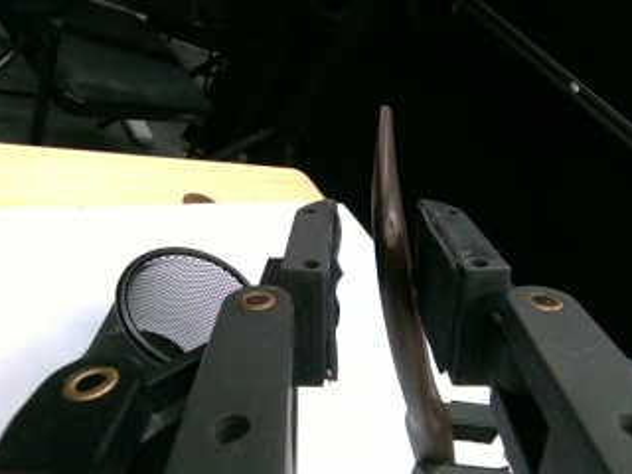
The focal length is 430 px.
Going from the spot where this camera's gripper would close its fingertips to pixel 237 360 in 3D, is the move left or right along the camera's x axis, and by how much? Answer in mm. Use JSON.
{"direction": "left", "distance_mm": 30}

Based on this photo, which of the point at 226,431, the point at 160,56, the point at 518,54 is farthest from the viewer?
the point at 160,56

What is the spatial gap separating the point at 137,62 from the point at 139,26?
203 mm

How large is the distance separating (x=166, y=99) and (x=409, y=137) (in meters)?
0.690

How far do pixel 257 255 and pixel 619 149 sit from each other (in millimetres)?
935

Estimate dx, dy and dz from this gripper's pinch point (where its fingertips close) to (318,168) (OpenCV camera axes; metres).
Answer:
(-0.005, -0.244, 1.421)

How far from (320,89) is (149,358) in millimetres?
1315

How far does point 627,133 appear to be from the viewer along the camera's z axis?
92.7cm

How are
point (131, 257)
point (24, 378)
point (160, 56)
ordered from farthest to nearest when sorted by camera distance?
point (160, 56), point (131, 257), point (24, 378)

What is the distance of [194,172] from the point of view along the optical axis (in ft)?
1.813

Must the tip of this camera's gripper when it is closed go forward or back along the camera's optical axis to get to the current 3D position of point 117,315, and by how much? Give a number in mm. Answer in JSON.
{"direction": "forward", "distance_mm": 119}

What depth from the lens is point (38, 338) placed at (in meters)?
0.294

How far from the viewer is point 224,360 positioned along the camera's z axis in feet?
0.207

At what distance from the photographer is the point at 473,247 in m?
0.083

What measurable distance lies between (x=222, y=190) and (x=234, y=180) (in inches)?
1.49

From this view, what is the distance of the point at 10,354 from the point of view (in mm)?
279

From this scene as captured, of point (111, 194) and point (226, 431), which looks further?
point (111, 194)

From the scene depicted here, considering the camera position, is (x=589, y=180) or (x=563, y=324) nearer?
(x=563, y=324)

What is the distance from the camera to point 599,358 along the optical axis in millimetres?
56

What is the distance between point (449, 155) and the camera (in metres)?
1.229

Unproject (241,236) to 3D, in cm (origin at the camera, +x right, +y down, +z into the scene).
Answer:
(-8.1, -0.1, 48.6)

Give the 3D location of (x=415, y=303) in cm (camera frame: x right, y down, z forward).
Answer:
(2.8, 1.8, 11.6)

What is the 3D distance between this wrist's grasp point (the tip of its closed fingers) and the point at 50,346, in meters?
0.276

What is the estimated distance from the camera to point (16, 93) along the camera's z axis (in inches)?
44.27

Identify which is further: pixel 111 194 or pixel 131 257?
pixel 111 194

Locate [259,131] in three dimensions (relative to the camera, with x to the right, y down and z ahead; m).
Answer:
(-0.200, -0.382, 1.570)

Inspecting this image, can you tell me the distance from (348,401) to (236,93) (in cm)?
124.3
